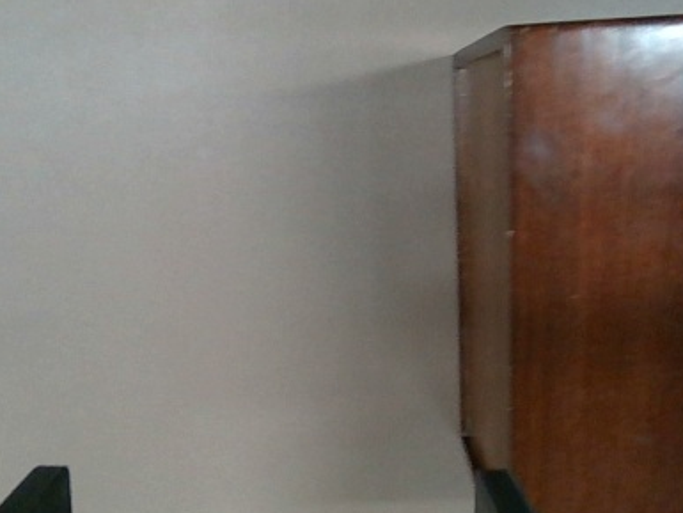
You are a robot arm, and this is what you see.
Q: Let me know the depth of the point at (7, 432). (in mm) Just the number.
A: 652
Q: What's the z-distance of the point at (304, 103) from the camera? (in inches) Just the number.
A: 23.0
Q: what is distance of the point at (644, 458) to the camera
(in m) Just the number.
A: 0.417
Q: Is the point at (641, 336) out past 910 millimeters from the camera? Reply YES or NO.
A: NO
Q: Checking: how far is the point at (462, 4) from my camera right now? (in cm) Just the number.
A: 56.4
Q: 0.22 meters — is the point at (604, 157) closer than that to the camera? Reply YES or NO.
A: NO
